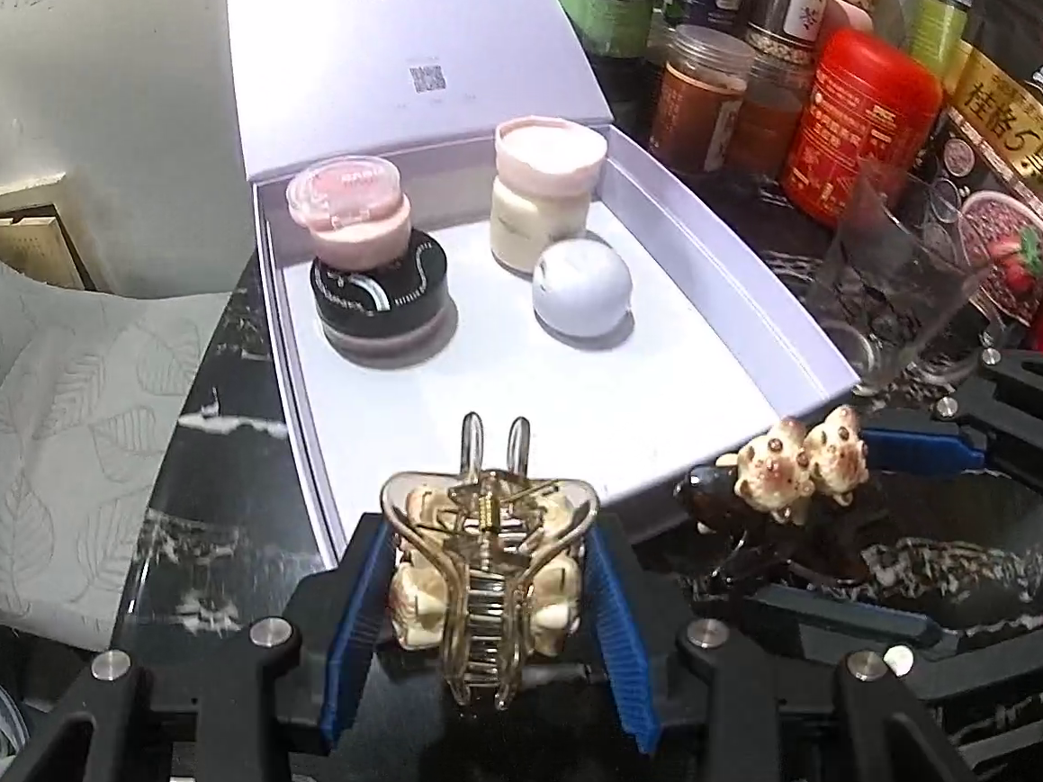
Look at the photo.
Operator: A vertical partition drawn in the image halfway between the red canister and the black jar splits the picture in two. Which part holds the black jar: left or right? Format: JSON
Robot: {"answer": "left"}
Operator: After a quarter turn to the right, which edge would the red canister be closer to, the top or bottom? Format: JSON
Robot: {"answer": "bottom"}
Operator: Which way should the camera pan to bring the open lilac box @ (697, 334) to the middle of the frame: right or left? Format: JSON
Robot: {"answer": "right"}
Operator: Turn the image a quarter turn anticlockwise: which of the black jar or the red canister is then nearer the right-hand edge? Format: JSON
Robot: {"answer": "the black jar"}
